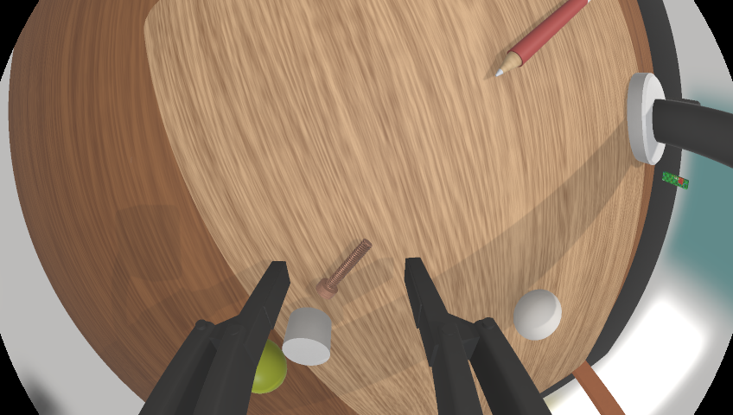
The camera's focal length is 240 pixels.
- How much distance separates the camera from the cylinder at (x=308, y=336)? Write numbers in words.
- Twelve centimetres.
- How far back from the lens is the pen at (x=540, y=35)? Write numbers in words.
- Eight centimetres.
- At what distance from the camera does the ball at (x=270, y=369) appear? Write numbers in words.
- Twelve centimetres.
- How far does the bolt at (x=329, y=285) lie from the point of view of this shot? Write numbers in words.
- Twelve centimetres.
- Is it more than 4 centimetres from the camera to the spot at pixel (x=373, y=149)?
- Yep.
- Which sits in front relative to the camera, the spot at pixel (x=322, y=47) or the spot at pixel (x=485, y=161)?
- The spot at pixel (x=322, y=47).
